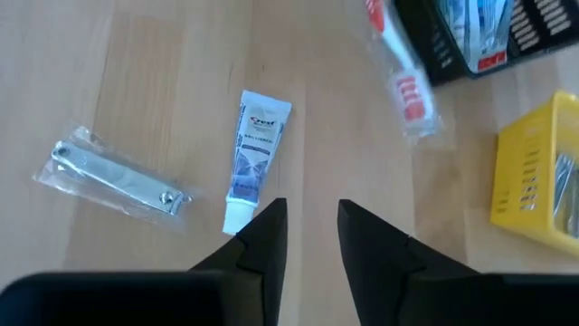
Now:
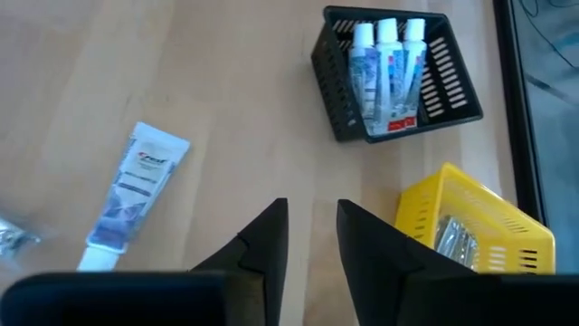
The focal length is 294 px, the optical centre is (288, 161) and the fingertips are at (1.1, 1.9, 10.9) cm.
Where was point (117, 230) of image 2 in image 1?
[250, 185]
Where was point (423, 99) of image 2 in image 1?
[513, 30]
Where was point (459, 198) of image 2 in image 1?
[570, 130]
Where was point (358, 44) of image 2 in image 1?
out of view
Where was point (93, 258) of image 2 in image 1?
[235, 212]
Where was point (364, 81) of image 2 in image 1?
[452, 19]
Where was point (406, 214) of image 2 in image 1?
[508, 156]
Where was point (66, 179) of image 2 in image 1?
[198, 147]
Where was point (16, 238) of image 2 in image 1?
[175, 198]
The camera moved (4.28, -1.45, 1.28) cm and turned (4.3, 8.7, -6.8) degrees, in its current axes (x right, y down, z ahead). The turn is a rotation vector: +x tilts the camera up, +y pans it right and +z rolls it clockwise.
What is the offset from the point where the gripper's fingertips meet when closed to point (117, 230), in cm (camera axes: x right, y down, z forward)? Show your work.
Match in image 1: (250, 185)
Lens distortion: small
With the camera's turn undone = (250, 185) rotated by (-4.3, -8.7, 6.8) degrees = (199, 201)
Parallax in x = 199 - 117 = 82 px
Pixels from centre = 199 - 288 = -89 px
Depth = (focal length · move right - pixels from centre · move ahead) / parallax = (294 · 4.28 - (-89) · 1.28) / 82 = (1258.32 - (-113.92)) / 82 = 1372.24 / 82 = 16.7 cm
Right of the camera = (x - centre x) · depth / focal length = (117 - 288) · 16.7 / 294 = -9.7 cm
Down from the camera = (y - centre y) · depth / focal length = (230 - 161) · 16.7 / 294 = 3.9 cm
From the fingertips = (right, down, depth) - fingertips = (-9.7, 3.9, 16.7) - (1.1, 1.9, 10.9) = (-10.8, 2.0, 5.8) cm
Is that point where the fingertips would close? no
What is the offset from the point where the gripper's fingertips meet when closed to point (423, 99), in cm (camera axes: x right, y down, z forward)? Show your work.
Match in image 1: (513, 30)
Lens distortion: small
With the camera's turn undone = (513, 30) rotated by (-4.3, -8.7, 6.8) degrees = (455, 88)
Parallax in x = 455 - 423 = 32 px
Pixels from centre = 455 - 288 = 167 px
Depth = (focal length · move right - pixels from centre · move ahead) / parallax = (294 · 4.28 - 167 · 1.28) / 32 = (1258.32 - 213.76) / 32 = 1044.56 / 32 = 32.6 cm
Right of the camera ≈ 15.1 cm
Down from the camera ≈ -7.0 cm
From the fingertips = (right, down, depth) - fingertips = (15.1, -7.0, 32.6) - (1.1, 1.9, 10.9) = (14.0, -8.9, 21.7) cm
Is that point where the fingertips would close? no
